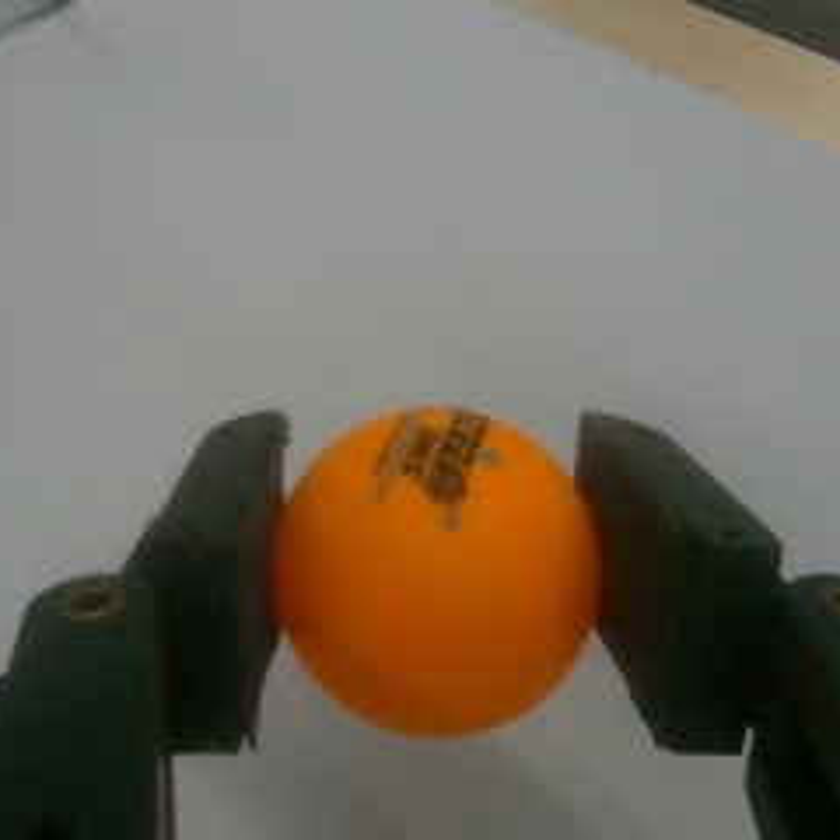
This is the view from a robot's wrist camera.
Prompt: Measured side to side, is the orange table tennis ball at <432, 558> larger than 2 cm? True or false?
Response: True

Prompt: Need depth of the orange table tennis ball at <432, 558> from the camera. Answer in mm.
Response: Approximately 69 mm

